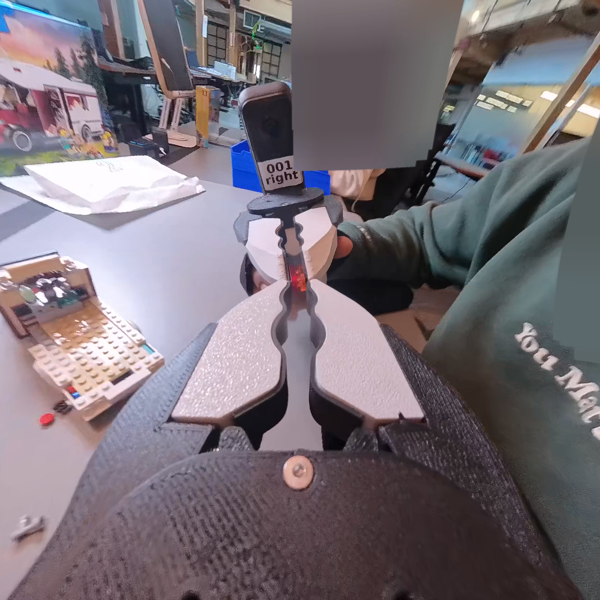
Prompt: distance camera the table located at column 162, row 246
(Unit: centimetres) Answer in a sentence.
Response: The depth is 38.1 cm.

Prompt: distance camera the lego build located at column 81, row 337
(Unit: centimetres) Answer in a sentence.
Response: The depth is 21.8 cm.

Prompt: distance camera the spot at column 572, row 471
(Unit: centimetres) Answer in a sentence.
Response: The depth is 15.9 cm.

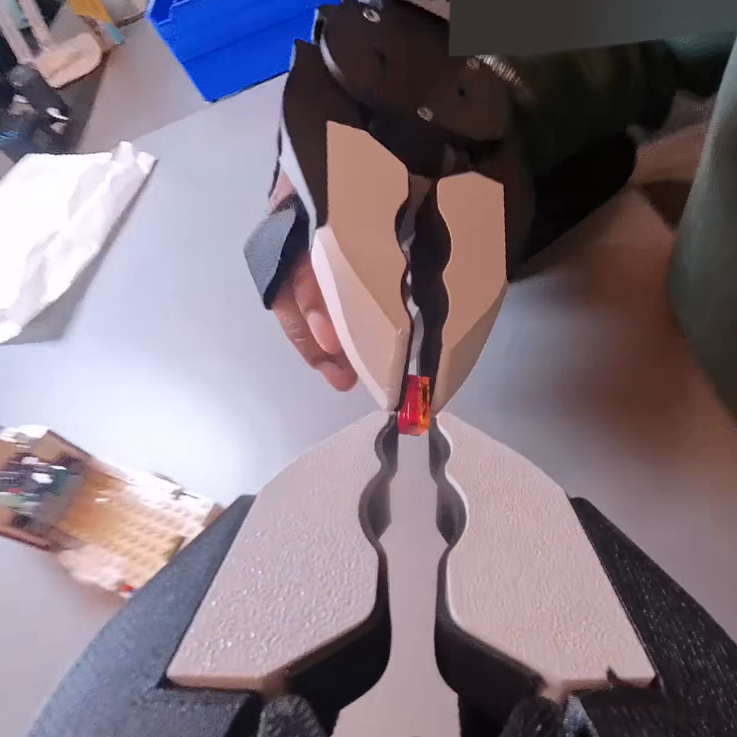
Prompt: distance camera the spot at column 196, row 428
(Unit: centimetres) Answer in a sentence.
Response: The depth is 34.7 cm.

Prompt: distance camera the spot at column 129, row 177
(Unit: centimetres) Answer in a sentence.
Response: The depth is 58.7 cm.

Prompt: distance camera the spot at column 326, row 228
(Unit: centimetres) Answer in a sentence.
Response: The depth is 15.1 cm.

